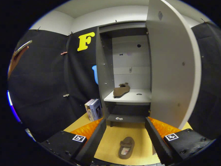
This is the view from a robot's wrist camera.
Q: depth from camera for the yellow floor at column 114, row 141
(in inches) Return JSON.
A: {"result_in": 17.6}
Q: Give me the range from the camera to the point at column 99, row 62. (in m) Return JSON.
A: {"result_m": 0.495}
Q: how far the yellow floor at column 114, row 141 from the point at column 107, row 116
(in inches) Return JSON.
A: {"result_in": 9.6}
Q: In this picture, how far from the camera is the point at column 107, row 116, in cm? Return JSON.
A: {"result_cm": 60.1}
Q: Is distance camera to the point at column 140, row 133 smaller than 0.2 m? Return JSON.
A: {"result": false}
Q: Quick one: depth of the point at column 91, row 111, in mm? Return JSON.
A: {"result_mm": 669}
